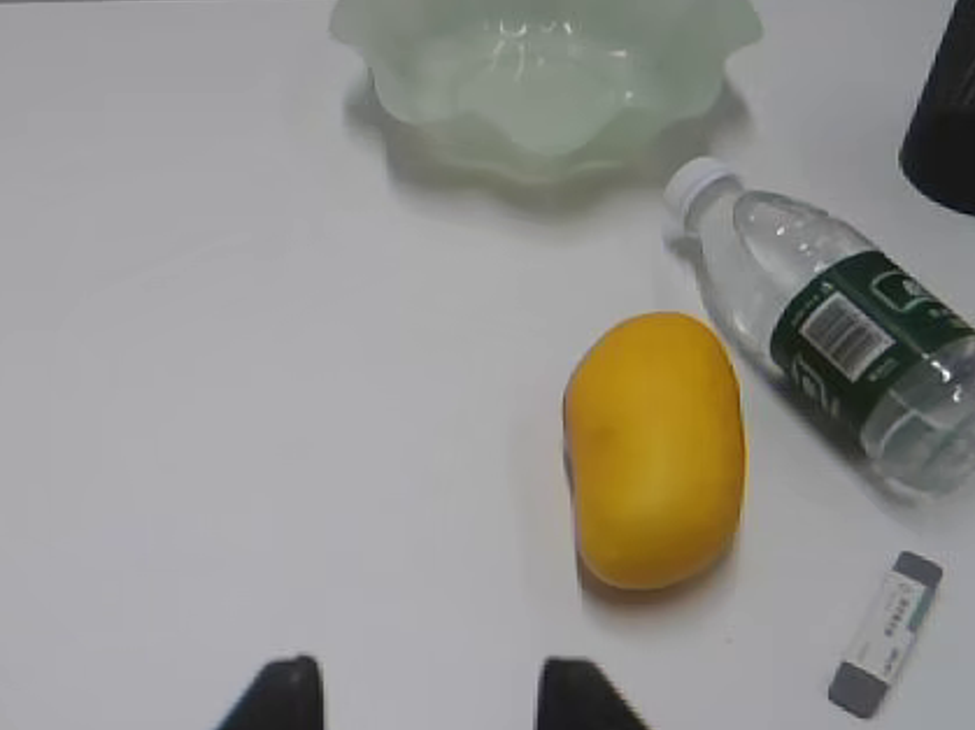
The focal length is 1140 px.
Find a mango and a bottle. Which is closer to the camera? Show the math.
Mango: at (657, 442), depth ≈ 39.1 cm
Bottle: at (801, 289), depth ≈ 44.5 cm
Comparison: 39.1 < 44.5
Answer: mango
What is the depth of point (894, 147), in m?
0.579
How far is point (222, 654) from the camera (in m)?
0.396
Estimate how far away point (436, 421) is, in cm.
46.5
